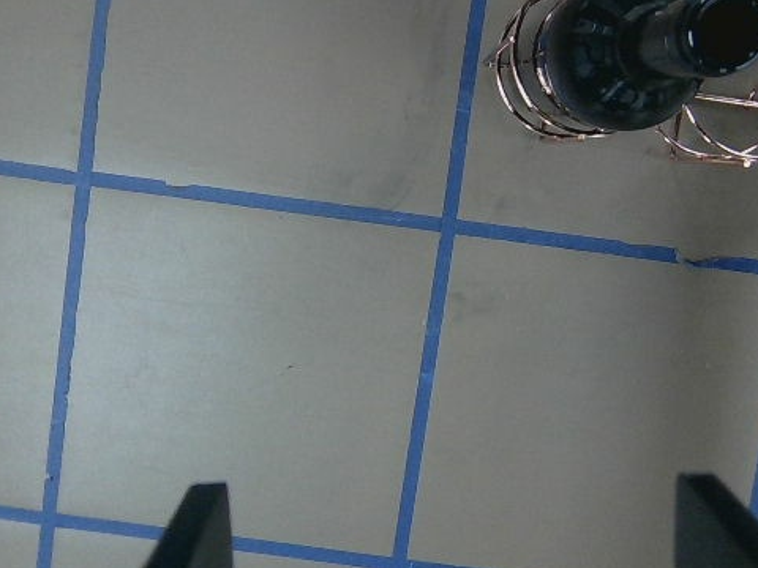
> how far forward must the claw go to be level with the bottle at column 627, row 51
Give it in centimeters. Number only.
14.1
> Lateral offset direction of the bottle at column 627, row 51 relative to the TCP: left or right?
right
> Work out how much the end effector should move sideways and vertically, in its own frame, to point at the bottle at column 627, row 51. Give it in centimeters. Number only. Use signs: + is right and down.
(8.1, -11.5)
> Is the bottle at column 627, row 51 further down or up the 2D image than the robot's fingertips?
up
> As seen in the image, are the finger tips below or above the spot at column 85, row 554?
above
